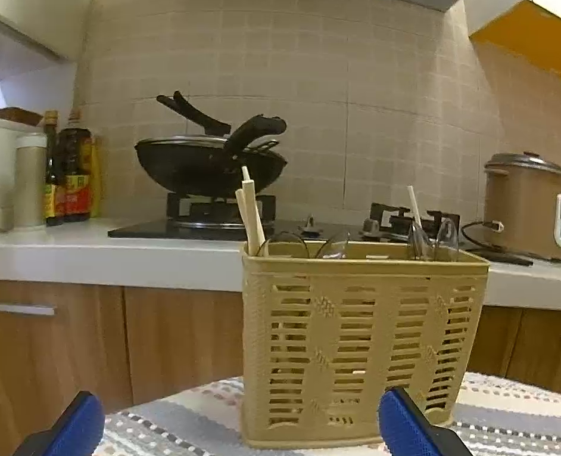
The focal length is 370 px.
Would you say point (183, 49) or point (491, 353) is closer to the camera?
point (491, 353)

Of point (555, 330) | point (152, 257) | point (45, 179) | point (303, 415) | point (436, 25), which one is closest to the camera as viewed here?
point (303, 415)

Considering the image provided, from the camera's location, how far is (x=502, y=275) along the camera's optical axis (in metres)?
0.45

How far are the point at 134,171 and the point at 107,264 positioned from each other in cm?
63.9

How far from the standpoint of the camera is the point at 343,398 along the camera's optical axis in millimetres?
237

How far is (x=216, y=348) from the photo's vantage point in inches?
17.77

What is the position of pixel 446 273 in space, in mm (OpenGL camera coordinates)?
(115, -27, -233)

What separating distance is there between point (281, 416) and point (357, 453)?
6.7 centimetres

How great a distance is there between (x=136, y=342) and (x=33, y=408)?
25.6 centimetres

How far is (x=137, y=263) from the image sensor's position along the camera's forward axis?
0.42 m

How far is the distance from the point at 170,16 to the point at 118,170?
1.663 feet

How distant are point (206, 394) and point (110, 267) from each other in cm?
21.8

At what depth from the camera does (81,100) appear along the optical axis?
962 millimetres

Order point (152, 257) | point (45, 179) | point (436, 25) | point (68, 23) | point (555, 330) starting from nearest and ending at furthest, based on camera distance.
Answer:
point (152, 257) → point (555, 330) → point (45, 179) → point (68, 23) → point (436, 25)

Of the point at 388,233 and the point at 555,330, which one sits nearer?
the point at 555,330

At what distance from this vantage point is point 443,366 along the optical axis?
24.8cm

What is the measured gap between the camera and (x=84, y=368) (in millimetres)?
447

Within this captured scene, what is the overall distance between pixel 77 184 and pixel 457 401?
0.88 m

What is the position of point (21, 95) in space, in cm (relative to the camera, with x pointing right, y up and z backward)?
(-80.9, 48.0, -92.1)

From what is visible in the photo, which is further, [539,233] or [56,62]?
[56,62]

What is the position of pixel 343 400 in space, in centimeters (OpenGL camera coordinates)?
(4.8, -12.0, -23.7)

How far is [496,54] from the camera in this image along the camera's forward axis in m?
1.02

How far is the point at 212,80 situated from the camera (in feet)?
3.24
